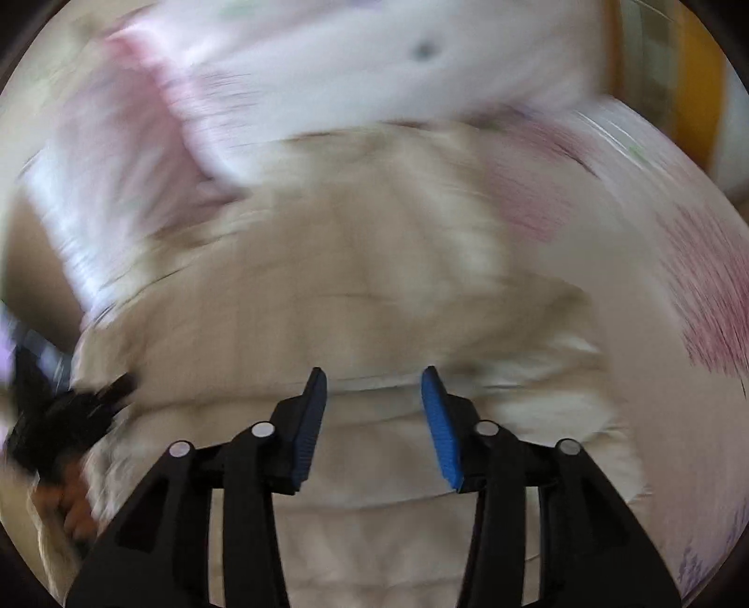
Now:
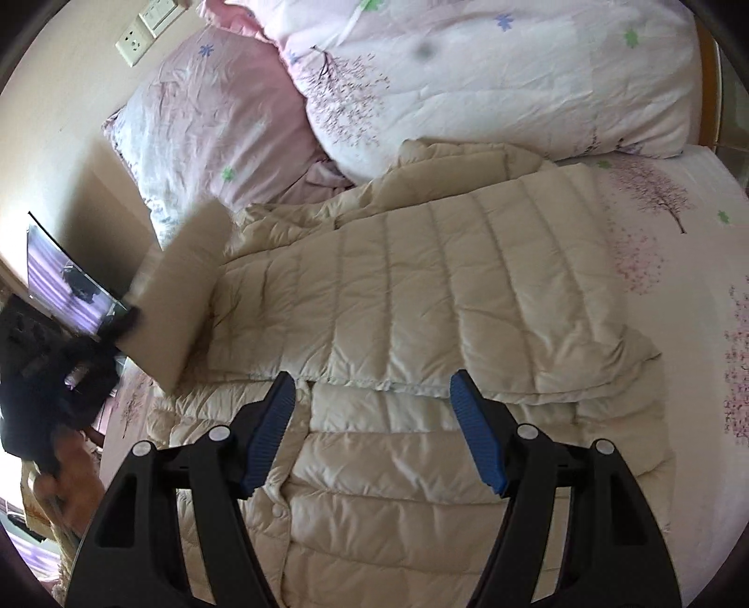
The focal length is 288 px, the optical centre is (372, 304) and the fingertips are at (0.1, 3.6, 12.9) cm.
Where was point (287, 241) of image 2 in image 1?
[183, 263]
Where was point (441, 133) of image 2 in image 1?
[324, 126]
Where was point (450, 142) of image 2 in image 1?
[324, 134]
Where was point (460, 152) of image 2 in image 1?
[326, 143]
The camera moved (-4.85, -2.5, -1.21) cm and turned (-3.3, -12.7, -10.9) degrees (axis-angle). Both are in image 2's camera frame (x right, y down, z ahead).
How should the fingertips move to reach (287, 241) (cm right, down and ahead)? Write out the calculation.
In image 1: (183, 263)
Lens distortion: too large to triangulate
Estimated depth ≈ 33.8 cm
Right of the camera ≈ -10.5 cm
Down from the camera ≈ -7.8 cm
From the fingertips = (right, down, depth) − fingertips = (-10.5, -7.8, 33.8) − (0.1, 3.6, 12.9) = (-10.6, -11.4, 20.9) cm
If I closed now, would that point be between the fingertips? no
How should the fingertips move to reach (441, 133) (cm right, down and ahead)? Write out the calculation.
In image 1: (324, 126)
Lens distortion: too large to triangulate
Estimated depth ≈ 25.5 cm
Right of the camera ≈ 7.2 cm
Down from the camera ≈ -17.7 cm
From the fingertips = (right, down, depth) − fingertips = (7.2, -17.7, 25.5) − (0.1, 3.6, 12.9) = (7.1, -21.3, 12.6) cm
If I closed now, would that point be between the fingertips? no
